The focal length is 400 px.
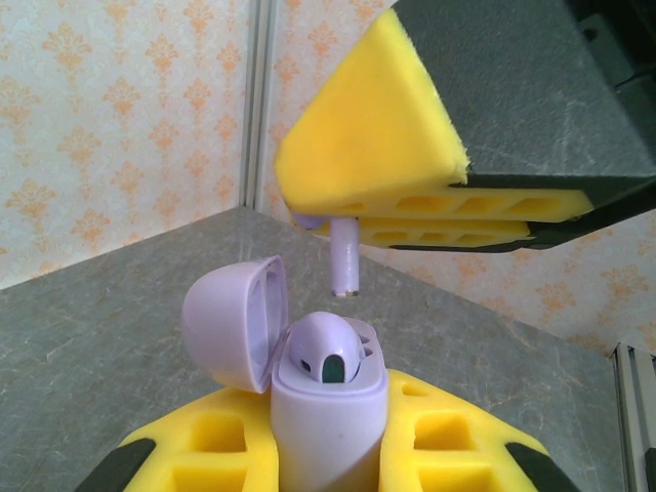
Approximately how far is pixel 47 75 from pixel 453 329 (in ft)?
2.07

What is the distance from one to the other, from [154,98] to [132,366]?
1.374 feet

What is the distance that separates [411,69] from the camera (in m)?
0.07

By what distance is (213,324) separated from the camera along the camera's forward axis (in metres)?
0.06

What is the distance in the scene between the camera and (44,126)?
1.686 ft

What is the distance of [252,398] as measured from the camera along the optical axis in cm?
7.4

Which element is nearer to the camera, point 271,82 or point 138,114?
point 138,114

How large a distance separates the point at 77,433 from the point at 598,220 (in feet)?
1.38

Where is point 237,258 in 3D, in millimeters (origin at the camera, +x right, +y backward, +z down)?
(-140, -660, 19)

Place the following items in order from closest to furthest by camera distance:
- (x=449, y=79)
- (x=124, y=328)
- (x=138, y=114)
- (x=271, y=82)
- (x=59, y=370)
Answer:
1. (x=449, y=79)
2. (x=59, y=370)
3. (x=124, y=328)
4. (x=138, y=114)
5. (x=271, y=82)

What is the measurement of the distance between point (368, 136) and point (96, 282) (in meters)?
0.58

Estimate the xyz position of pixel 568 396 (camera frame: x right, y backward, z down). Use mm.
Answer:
(301, -491, 183)

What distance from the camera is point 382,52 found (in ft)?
0.23

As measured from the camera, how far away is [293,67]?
751 millimetres

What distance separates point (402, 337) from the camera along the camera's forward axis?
54.5cm

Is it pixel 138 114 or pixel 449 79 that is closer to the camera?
pixel 449 79

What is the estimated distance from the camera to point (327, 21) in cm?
68.9

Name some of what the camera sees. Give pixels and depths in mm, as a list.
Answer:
- lilac charging case [328,410]: 59 mm
- lilac earbud [345,256]: 85 mm
